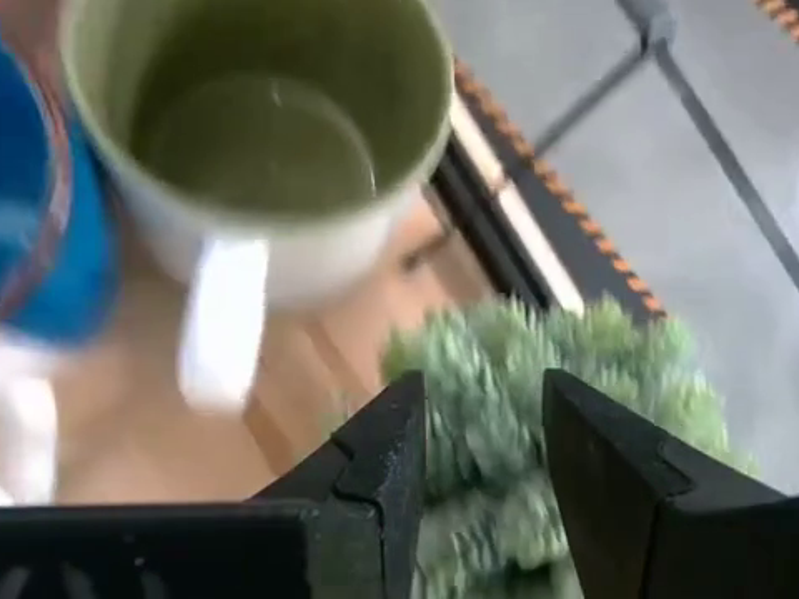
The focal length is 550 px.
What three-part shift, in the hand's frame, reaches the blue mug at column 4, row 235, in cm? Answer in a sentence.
I'd say 15.7 cm left, 1.3 cm up and 8.1 cm forward.
